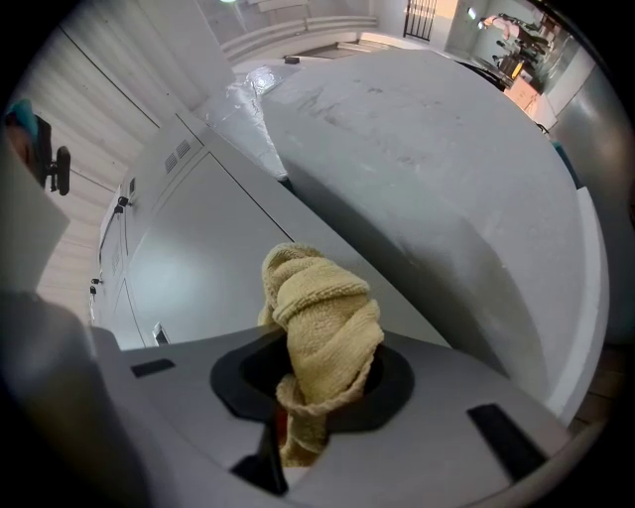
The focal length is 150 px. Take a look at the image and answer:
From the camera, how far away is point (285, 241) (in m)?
0.132

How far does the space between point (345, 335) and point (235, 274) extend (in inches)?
4.47

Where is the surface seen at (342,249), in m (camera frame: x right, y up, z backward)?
(0.021, -0.001, -0.124)

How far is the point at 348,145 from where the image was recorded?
8.9cm

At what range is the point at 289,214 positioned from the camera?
0.449 ft

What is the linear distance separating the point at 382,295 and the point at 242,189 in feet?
0.576

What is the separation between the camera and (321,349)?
6.8 cm

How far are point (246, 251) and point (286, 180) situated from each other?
16.4cm

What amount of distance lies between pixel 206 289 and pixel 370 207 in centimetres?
18.1

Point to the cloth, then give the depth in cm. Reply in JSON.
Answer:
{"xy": [323, 318], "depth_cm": 7.3}

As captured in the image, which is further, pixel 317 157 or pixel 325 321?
pixel 317 157

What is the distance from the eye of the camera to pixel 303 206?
0.136m

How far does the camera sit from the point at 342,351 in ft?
0.217

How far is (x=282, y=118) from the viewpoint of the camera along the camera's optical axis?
0.109 metres

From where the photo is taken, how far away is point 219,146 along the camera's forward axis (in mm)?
177

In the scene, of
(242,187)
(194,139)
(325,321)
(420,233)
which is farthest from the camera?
(194,139)

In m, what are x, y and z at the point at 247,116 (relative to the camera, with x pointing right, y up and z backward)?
(-0.188, 0.354, -0.302)

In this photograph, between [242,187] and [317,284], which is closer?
[317,284]
